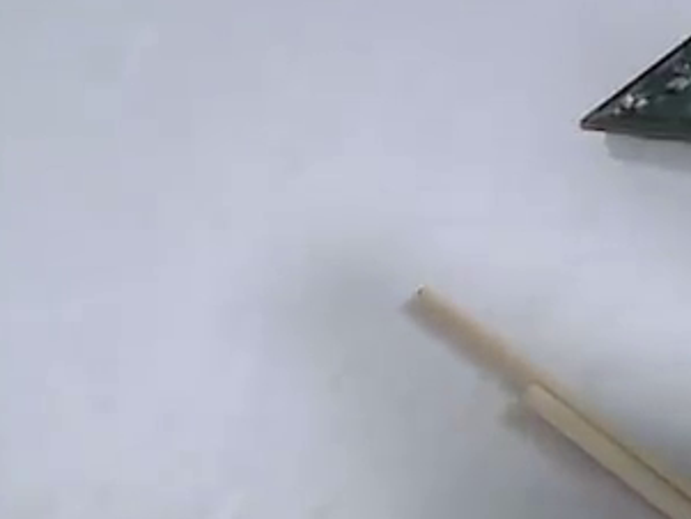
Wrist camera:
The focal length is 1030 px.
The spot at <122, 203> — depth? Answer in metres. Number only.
0.314
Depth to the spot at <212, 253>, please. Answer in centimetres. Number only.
29.8
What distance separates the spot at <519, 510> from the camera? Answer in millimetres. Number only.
238
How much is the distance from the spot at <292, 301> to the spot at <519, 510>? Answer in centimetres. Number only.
8.5
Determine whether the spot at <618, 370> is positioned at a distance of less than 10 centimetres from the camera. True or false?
false
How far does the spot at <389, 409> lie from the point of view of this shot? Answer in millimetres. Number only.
258
